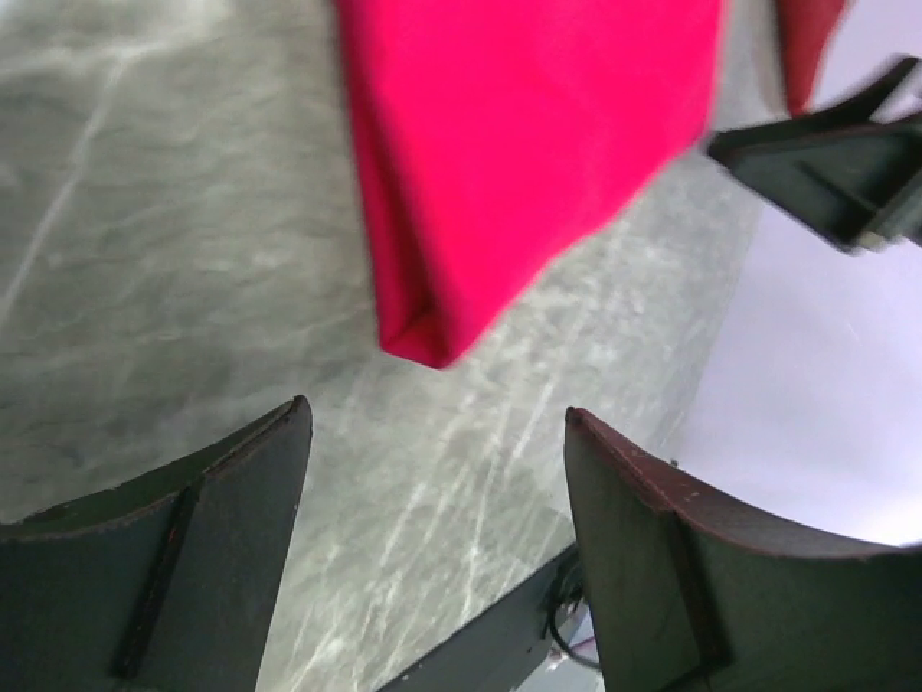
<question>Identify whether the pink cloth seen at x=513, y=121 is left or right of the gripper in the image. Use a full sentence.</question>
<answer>Relative to the gripper, the pink cloth seen at x=513, y=121 is on the right.</answer>
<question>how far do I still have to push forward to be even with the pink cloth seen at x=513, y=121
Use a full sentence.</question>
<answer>To be level with the pink cloth seen at x=513, y=121, the gripper must still advance 0.09 m.</answer>
